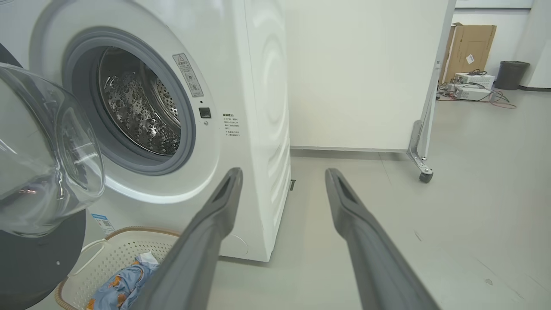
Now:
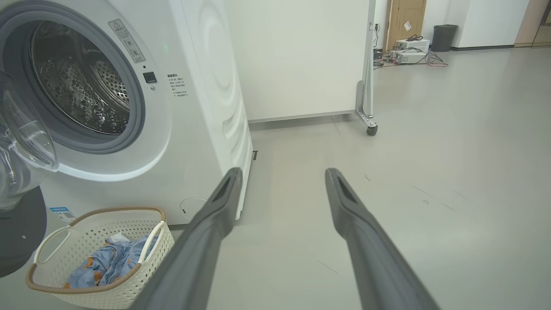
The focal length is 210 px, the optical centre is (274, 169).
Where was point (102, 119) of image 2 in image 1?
[153, 133]
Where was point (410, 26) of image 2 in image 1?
[473, 60]
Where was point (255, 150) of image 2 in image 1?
[292, 179]
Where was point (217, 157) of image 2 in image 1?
[258, 196]
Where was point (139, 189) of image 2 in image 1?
[175, 214]
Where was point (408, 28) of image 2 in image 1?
[470, 61]
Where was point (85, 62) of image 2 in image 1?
[147, 77]
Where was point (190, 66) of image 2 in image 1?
[248, 107]
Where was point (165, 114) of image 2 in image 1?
[214, 149]
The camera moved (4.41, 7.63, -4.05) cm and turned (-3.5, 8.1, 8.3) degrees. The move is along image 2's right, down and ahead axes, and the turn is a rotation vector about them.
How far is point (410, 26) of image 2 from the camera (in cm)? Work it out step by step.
In image 1: (473, 60)
Lens distortion: too large to triangulate
Estimated depth: about 251.7 cm
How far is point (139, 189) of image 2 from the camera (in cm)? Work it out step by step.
In image 1: (175, 214)
Lens distortion: small
Corrected for the turn = (175, 214) rotated by (3.5, -8.1, -8.3) degrees = (145, 221)
Disparity in y = 221 - 189 = 32 px
Pixels from centre = 221 - 169 = 52 px
Depth = (focal length * move down - pixels from centre * move ahead) / disparity = (210 * 7.63 - 52 * (-4.05)) / 32 = (1602.3 - (-210.6)) / 32 = 1812.9 / 32 = 56.7 cm
